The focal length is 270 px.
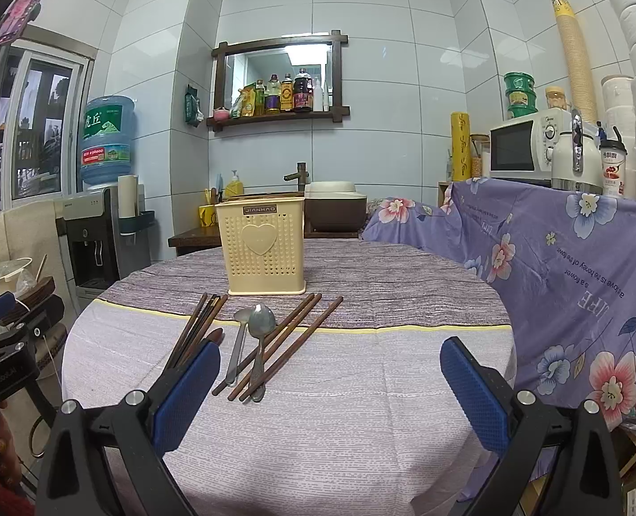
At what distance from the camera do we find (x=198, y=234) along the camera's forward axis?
1.12 m

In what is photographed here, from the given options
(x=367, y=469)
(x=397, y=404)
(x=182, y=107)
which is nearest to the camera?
(x=367, y=469)

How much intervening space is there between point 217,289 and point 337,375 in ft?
1.04

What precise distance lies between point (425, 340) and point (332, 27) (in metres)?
1.68

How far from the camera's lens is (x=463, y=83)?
3.965 feet

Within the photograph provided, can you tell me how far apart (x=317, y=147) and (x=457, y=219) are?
801 mm

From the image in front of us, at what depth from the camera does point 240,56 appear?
1244 millimetres

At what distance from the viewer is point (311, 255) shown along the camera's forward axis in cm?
68.0

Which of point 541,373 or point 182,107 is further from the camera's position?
point 182,107

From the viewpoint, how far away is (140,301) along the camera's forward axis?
42.1cm

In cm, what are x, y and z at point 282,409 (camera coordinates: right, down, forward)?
(-3.1, 12.8, 20.6)

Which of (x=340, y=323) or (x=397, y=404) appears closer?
(x=397, y=404)

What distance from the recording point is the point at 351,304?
40.5 cm

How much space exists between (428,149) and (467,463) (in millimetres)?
1506

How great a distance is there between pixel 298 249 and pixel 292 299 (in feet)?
0.26

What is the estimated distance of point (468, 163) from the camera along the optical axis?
1.14 metres

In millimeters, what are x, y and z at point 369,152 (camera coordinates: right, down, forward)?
(270, -565, 1368)

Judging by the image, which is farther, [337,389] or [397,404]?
[337,389]

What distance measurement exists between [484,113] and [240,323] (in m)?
1.46

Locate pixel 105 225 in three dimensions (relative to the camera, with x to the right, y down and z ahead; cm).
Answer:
(-83.0, -13.0, 82.6)

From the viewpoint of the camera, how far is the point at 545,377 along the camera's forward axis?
1.430ft

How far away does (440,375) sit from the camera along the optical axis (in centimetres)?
23.1

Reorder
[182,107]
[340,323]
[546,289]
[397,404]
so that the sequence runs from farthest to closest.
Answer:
[182,107], [546,289], [340,323], [397,404]
